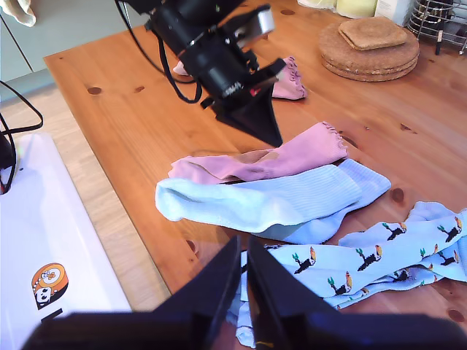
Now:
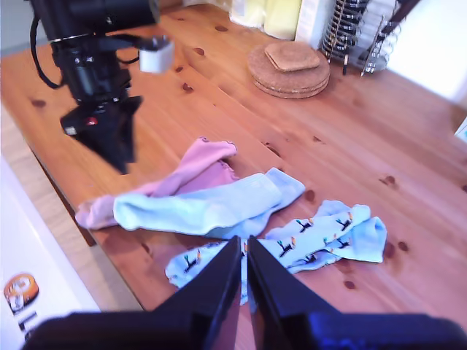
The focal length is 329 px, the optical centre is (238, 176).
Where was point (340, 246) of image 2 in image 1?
[442, 261]
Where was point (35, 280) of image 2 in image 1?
[66, 272]
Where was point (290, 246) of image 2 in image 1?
[373, 257]
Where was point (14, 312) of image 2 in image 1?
[39, 305]
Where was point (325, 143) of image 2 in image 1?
[416, 132]
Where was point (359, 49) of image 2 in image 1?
[456, 24]
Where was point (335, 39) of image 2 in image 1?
[426, 11]
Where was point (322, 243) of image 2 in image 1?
[418, 256]
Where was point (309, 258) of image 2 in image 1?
[398, 274]
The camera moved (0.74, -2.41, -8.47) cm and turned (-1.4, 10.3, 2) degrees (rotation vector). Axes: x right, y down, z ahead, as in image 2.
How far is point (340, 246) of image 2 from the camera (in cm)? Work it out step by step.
Same point in image 1: (442, 261)
Lens distortion: small
Without the rotation = (442, 261) rotated by (1.4, -10.3, -2) degrees = (369, 240)
Parallax in x = 369 - 340 = 29 px
Pixels from centre = 369 - 238 = 131 px
Depth = (focal length * move right - pixels from centre * move ahead) / parallax = (329 * 0.74 - 131 * (-8.47)) / 29 = (243.46 - (-1109.57)) / 29 = 1353.03 / 29 = 46.7 cm
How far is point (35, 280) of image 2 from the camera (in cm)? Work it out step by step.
Same point in image 1: (66, 272)
Lens distortion: small
Without the rotation = (66, 272) rotated by (1.4, -10.3, -2) degrees = (-12, 282)
Parallax in x = -12 - 35 = -47 px
Pixels from centre = -12 - 238 = -250 px
Depth = (focal length * move right - pixels from centre * move ahead) / parallax = (329 * 0.74 - (-250) * (-8.47)) / (-47) = (243.46 - 2117.5) / (-47) = -1874.04 / (-47) = 39.9 cm
